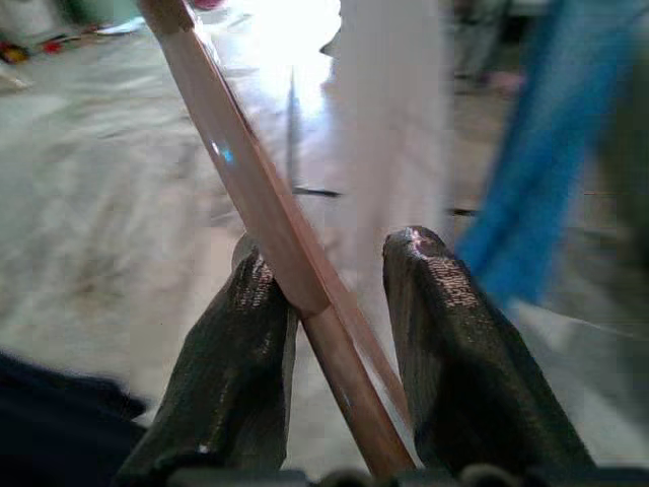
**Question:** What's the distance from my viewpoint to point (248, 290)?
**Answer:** 0.070 meters.

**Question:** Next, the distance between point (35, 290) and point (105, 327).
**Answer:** 0.226 meters.

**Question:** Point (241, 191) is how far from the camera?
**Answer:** 0.073 meters.

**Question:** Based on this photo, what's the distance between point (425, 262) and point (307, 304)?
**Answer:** 0.023 meters.

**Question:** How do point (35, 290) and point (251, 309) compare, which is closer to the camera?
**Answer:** Point (251, 309).

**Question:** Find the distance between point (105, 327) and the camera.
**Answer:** 0.915 meters.

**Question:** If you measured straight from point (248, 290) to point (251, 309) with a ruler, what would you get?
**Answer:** 0.005 meters.

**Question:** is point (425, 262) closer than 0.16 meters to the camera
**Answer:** Yes.

